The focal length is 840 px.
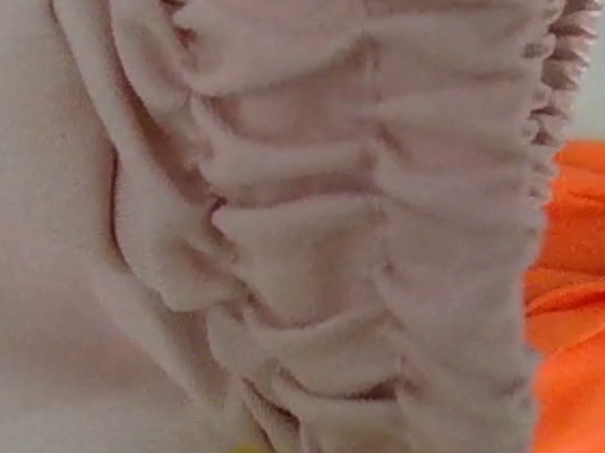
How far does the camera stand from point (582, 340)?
0.972 ft

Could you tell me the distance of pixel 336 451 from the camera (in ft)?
0.222

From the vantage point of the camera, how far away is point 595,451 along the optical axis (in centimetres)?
30.7

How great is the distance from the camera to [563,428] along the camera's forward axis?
0.297m

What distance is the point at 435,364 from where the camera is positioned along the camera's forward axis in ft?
0.204
